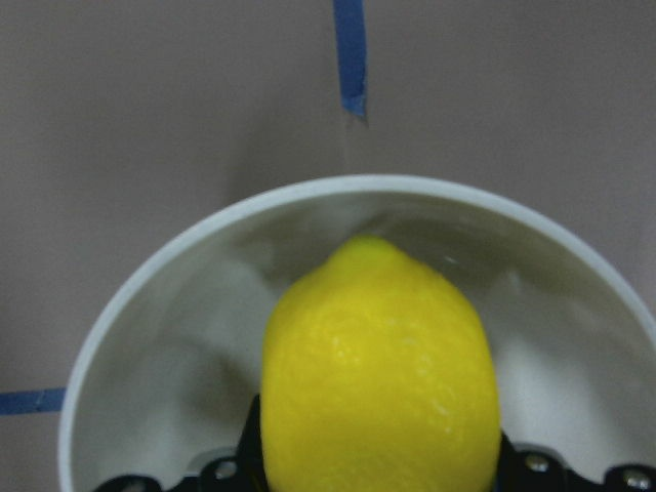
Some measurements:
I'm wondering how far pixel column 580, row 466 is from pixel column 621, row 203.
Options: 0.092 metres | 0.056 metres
0.092 metres
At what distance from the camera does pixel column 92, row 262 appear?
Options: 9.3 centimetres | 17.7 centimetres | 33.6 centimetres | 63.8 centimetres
17.7 centimetres
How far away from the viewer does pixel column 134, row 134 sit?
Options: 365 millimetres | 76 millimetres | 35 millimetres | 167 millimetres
167 millimetres
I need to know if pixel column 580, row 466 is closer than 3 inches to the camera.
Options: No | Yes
No
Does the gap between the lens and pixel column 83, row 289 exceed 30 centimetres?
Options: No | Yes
No
